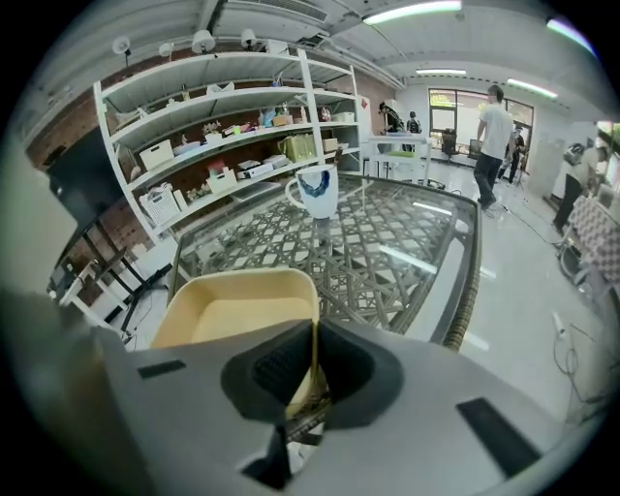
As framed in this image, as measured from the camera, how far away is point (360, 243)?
231 mm

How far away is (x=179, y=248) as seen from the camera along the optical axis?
1.066ft

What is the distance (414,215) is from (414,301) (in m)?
0.20

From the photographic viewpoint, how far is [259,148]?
5.557ft

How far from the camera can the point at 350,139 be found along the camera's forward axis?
2230 millimetres

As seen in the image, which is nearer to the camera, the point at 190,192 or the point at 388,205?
the point at 388,205

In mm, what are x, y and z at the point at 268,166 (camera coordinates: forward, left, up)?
(1314, 456, 811)

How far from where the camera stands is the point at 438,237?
0.661 feet

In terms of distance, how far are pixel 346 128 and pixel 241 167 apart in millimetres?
1995

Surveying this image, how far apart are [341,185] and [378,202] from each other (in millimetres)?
184

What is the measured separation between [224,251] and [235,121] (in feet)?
6.69

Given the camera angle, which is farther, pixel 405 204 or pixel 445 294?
pixel 405 204

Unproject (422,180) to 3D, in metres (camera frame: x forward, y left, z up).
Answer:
(1.928, -1.748, 1.080)

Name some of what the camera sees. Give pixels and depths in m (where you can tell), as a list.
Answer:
- white mug [319,191]: 0.244 m
- table [407,253]: 0.194 m
- container [233,311]

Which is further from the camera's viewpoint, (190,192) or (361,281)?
(190,192)

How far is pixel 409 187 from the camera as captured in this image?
36.1 cm

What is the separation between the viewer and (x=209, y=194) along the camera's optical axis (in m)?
1.23

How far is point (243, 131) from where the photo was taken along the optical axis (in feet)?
3.59
